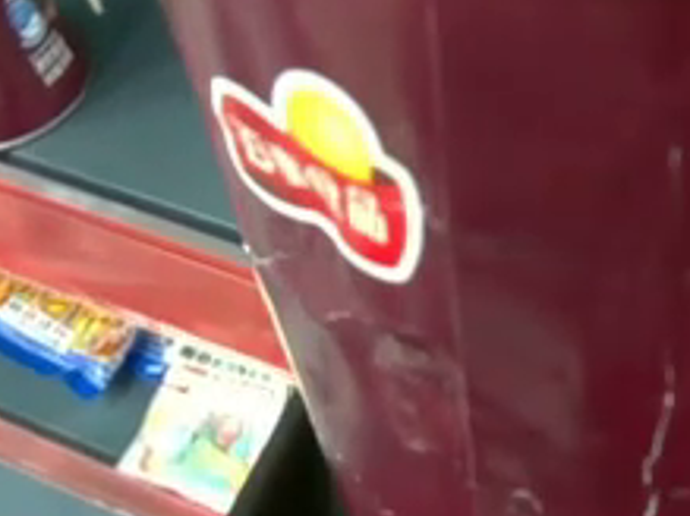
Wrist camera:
camera distance: pixel column 527, row 498 less than pixel column 45, row 250?
Yep
What's the as-the-crow-flies distance from pixel column 527, row 498 to pixel column 436, row 504?
0.7 cm
Pixel column 86, row 385 — depth?
82.8 cm
What's the camera depth reading for pixel column 436, row 504?
6.4 cm
